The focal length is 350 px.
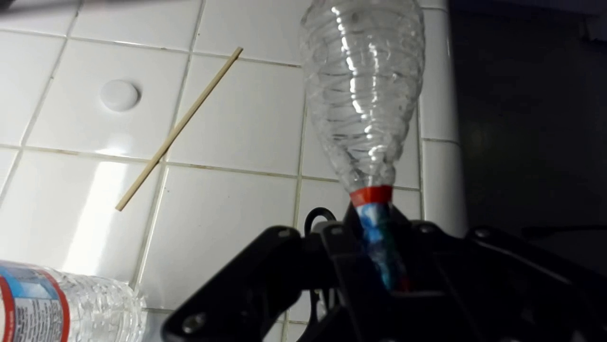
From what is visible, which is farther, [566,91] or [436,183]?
[566,91]

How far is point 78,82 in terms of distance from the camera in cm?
31.7

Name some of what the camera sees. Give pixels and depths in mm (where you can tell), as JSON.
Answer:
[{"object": "open water bottle", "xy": [365, 95]}, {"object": "stick", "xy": [177, 128], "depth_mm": 305}]

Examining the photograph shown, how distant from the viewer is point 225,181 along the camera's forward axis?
291 millimetres

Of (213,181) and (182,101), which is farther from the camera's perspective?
(182,101)

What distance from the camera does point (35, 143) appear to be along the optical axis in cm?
29.3

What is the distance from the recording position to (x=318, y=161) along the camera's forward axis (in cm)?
30.3

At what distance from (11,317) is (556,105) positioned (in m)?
1.773

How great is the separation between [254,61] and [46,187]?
8.16 inches

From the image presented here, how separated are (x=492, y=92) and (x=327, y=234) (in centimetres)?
156.1

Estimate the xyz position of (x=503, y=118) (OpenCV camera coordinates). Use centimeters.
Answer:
(79.2, -22.2, 139.5)

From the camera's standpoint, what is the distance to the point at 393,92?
13.9 centimetres

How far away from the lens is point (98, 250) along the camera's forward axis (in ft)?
0.868

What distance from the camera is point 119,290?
22.9cm

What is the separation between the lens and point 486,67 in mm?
1484

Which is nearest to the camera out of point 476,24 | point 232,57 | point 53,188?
point 53,188

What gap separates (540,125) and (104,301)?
161.9 cm

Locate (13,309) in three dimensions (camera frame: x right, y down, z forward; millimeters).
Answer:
(-106, 49, 127)
